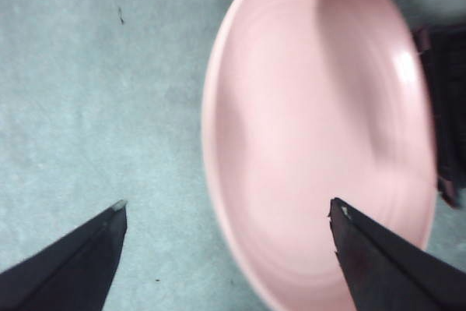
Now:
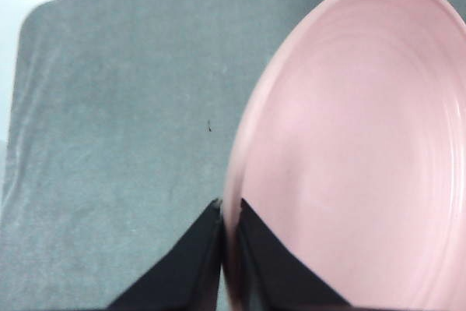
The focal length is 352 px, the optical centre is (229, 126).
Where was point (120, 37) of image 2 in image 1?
out of view
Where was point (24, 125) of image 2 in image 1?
out of view
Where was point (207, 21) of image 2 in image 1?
out of view
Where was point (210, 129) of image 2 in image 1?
[123, 21]
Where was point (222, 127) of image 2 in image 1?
[138, 17]
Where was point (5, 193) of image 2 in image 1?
out of view
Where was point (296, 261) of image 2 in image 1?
on the gripper
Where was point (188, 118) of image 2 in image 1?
[90, 5]
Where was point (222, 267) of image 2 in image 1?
on the gripper
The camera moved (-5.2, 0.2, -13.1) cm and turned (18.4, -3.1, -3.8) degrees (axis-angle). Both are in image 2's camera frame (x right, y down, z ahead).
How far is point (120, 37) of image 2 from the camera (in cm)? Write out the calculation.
In image 1: out of view, so can't triangulate
Depth by eye ≈ 56.9 cm
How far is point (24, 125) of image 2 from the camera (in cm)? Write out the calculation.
In image 1: out of view, so can't triangulate
Depth by eye ≈ 58.3 cm
